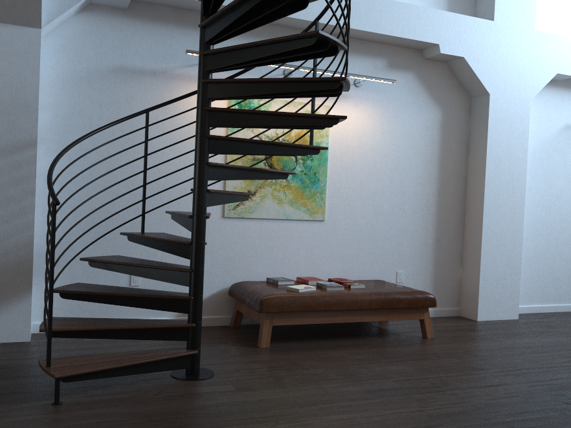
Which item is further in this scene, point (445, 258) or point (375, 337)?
point (445, 258)

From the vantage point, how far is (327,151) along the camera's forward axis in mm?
5980

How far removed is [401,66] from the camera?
6296 millimetres

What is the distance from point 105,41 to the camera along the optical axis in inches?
201

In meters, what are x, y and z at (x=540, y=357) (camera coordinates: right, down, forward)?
(2.19, 1.24, 4.93)

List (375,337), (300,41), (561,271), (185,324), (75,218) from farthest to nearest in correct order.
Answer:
(561,271) > (375,337) > (75,218) > (185,324) > (300,41)

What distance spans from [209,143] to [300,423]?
1932 millimetres

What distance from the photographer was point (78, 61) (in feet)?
16.5

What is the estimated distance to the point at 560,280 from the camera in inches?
288

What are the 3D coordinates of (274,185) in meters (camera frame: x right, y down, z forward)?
(-0.11, -0.29, 5.76)

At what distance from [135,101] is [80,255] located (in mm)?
1477

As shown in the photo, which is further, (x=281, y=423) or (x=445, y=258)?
(x=445, y=258)

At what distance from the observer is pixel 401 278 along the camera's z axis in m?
6.39

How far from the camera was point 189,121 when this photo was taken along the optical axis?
542 centimetres

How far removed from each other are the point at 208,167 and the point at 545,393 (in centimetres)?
280

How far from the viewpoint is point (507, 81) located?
21.3ft

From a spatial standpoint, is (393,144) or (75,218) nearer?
(75,218)

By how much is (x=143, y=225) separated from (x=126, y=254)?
0.62 m

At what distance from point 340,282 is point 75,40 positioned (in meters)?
3.27

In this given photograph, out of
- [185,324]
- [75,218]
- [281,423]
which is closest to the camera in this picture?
[281,423]

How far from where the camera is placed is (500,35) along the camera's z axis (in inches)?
253

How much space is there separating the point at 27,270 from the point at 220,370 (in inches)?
72.2

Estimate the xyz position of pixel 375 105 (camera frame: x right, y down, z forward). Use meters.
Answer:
(0.97, -1.17, 6.19)
